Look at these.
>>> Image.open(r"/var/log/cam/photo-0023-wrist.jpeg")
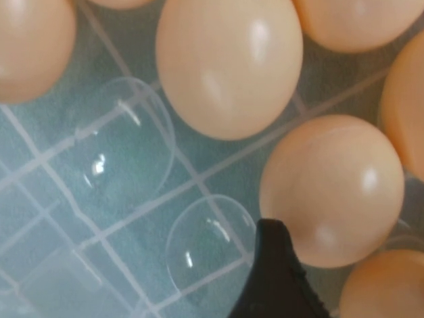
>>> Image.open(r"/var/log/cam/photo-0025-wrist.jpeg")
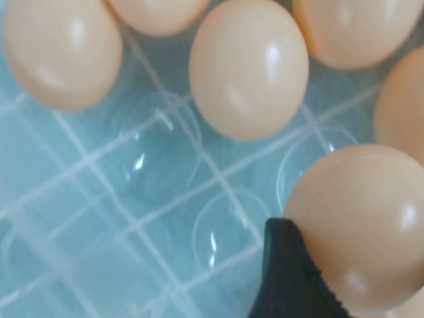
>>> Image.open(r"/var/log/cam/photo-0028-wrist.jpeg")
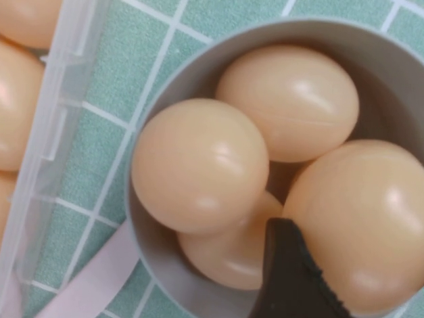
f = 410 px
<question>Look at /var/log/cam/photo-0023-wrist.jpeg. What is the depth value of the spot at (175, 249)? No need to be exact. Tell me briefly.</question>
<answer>Roughly 17 cm.</answer>
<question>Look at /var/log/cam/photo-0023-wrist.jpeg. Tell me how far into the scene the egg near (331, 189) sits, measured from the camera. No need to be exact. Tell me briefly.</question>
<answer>Somewhere near 12 cm.</answer>
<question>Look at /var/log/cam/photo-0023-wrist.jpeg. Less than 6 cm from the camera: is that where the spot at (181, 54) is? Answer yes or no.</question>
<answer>No</answer>
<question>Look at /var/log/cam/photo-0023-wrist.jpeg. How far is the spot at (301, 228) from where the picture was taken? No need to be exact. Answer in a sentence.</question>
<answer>It's about 12 cm away.</answer>
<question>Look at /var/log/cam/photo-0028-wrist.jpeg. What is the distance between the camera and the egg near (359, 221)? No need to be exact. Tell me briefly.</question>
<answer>Maybe 10 cm.</answer>
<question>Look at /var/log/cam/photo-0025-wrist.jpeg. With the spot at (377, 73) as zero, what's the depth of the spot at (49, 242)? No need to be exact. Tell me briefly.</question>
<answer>Around 4 cm deeper.</answer>
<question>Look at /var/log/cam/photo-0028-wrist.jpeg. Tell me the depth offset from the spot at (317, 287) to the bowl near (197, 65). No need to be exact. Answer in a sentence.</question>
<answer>It's 6 cm deeper.</answer>
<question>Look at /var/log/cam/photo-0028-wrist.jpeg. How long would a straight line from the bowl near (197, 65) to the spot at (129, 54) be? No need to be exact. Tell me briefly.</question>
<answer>5 cm</answer>
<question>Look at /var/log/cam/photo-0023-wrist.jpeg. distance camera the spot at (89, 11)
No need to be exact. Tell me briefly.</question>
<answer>Roughly 15 cm from the viewpoint.</answer>
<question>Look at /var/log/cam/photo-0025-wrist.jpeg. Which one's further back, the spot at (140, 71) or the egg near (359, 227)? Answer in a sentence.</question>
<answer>That would be the spot at (140, 71).</answer>
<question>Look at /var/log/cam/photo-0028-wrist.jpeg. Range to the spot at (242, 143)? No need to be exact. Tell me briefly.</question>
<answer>Somewhere near 12 cm.</answer>
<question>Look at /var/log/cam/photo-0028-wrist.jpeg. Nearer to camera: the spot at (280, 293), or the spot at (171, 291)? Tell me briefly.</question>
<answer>The spot at (280, 293), I think.</answer>
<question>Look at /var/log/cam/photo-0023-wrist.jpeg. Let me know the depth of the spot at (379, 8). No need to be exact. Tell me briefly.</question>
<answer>Estimated at 11 cm.</answer>
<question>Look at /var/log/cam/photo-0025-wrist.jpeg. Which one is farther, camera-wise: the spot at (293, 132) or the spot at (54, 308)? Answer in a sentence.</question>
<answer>The spot at (54, 308) is deeper.</answer>
